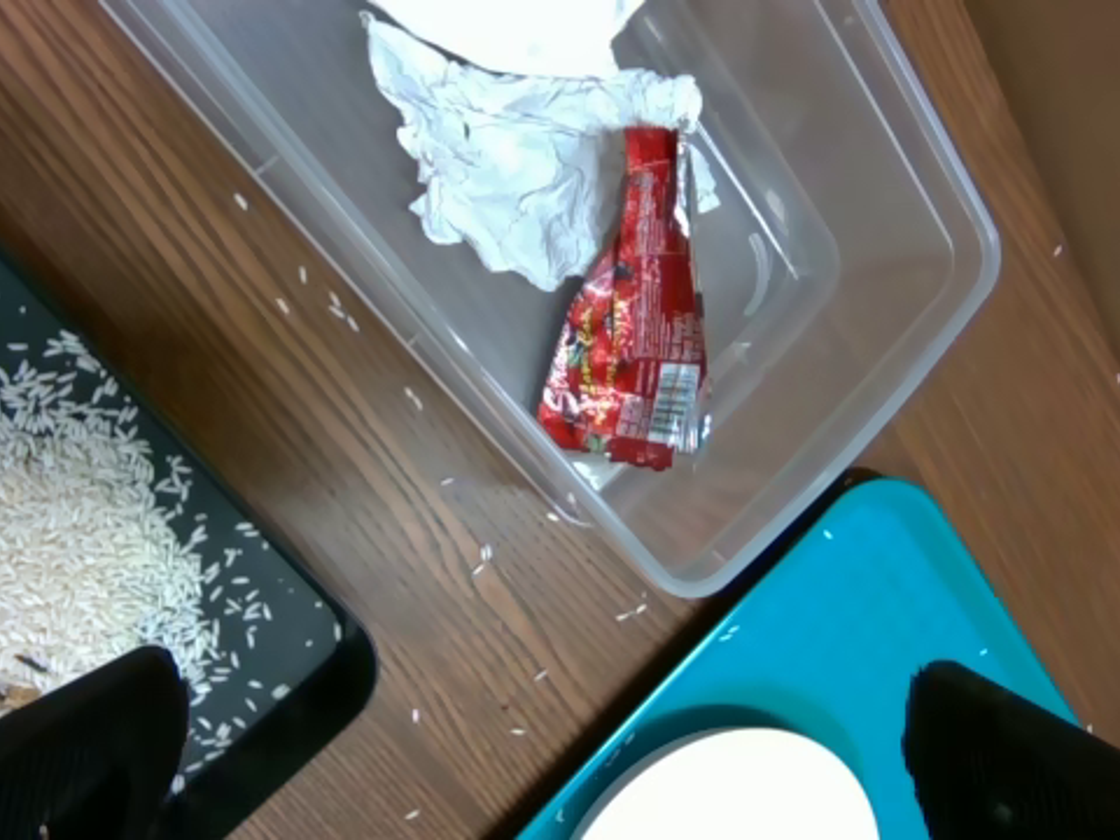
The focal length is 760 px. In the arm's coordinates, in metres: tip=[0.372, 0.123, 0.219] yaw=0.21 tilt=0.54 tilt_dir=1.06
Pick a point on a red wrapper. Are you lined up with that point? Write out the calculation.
Red wrapper: pixel (626, 383)
Spot straight below the gripper: (339, 473)
Error right in the image: about 0.112 m
Error up in the image: about 0.037 m
Image right, in the arm's axes = (cos(yaw), sin(yaw)) = (cos(0.21), sin(0.21)) = (0.978, 0.208)
Image up, in the arm's axes = (-sin(yaw), cos(yaw)) = (-0.208, 0.978)
Move = error right * image right + error up * image up = 0.112 * (0.978, 0.208) + 0.037 * (-0.208, 0.978) = (0.102, 0.059) m
Goal = tip + move = (0.372, 0.123) + (0.102, 0.059) = (0.474, 0.182) m
Length of the move = sqrt(0.102^2 + 0.059^2) = 0.118 m
Lined up (within 0.02 m)? 0.118 >= 0.02, so no
